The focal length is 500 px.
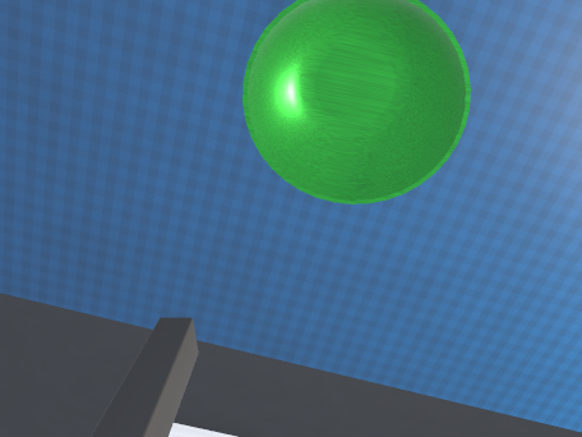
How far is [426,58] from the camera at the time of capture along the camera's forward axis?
31.7 cm

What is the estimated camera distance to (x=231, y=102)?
14.38 inches

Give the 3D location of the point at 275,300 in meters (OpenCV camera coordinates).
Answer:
(-0.014, 0.073, 0.457)

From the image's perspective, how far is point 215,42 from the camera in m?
0.344

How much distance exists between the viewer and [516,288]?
0.426 m

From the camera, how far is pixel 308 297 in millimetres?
451

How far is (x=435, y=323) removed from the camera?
1.491 feet

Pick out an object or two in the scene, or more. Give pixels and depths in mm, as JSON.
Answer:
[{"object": "bowl", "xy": [356, 93], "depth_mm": 348}]

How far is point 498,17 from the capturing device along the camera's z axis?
1.032ft

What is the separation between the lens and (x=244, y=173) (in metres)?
0.394

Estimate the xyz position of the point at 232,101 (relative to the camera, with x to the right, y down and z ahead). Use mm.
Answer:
(-42, -85, 365)
